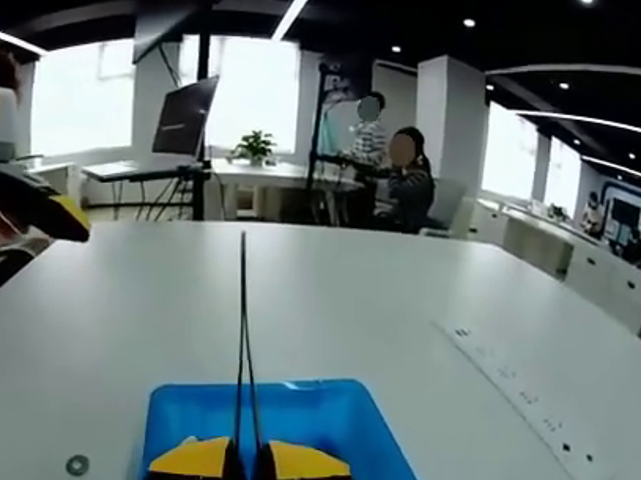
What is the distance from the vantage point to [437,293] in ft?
1.628

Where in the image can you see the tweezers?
(246, 350)

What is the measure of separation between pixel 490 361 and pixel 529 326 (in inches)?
6.83

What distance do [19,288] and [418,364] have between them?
49.1 centimetres

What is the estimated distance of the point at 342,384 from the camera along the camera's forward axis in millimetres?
183

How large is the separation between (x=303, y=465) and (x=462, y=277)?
588mm

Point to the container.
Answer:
[377,428]

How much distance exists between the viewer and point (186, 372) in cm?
23.6

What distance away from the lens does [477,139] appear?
403.0cm

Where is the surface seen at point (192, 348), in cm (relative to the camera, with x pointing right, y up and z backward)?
(-11.3, -9.6, -27.0)

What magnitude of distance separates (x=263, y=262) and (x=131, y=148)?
430.1 cm

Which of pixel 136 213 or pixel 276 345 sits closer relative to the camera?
pixel 276 345

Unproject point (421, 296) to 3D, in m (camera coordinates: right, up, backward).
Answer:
(0.152, -0.079, -0.475)

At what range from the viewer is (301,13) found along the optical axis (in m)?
3.359

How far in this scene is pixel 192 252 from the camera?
1.691ft

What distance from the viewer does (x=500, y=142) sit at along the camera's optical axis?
4.639 metres

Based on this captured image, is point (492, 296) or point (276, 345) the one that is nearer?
point (276, 345)

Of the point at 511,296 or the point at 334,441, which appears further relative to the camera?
the point at 511,296

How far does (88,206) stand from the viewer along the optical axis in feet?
12.438
